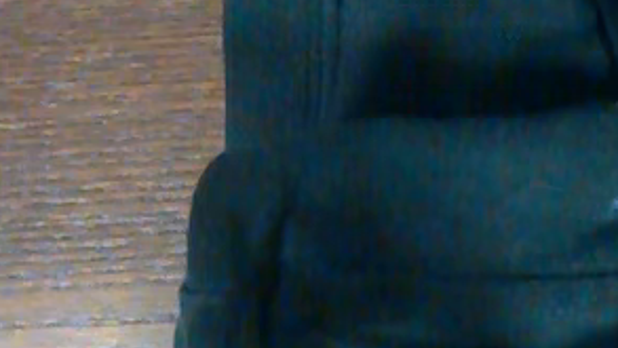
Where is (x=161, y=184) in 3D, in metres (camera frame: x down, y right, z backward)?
(0.002, -0.029, -0.142)

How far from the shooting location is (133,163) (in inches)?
5.63

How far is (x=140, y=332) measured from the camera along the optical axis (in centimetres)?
14.4

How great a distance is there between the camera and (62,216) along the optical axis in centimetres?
14.6

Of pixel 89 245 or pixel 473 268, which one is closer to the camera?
pixel 473 268

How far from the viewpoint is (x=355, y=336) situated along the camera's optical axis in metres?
0.13

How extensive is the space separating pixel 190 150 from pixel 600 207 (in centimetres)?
8.0

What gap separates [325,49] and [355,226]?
0.03m

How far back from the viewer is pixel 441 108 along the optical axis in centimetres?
12.7

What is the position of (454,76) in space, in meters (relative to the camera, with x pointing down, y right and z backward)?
(-0.018, 0.027, -0.127)

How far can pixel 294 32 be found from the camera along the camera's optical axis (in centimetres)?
13.1

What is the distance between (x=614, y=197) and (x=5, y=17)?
0.405 ft

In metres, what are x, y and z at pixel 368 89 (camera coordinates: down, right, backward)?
(-0.016, 0.011, -0.130)

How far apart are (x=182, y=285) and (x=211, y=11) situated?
5.4 centimetres

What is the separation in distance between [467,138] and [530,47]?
2.1cm

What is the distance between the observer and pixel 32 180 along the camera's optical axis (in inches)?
5.79

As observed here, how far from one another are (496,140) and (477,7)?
2.5 centimetres

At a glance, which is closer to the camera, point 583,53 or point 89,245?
point 583,53

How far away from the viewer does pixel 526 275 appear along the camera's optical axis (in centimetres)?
12.3

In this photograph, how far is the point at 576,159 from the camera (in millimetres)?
119
